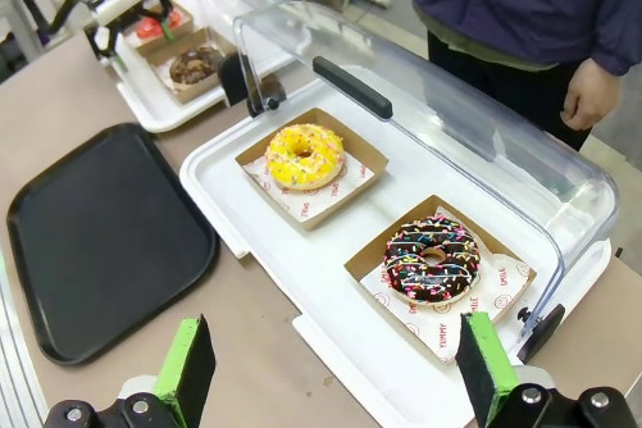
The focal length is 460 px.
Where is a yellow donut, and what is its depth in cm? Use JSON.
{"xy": [305, 153], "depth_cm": 55.5}
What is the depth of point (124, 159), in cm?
61.9
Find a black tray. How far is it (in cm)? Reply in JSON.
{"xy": [112, 240], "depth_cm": 52.8}
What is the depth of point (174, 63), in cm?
71.2
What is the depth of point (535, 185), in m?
0.318
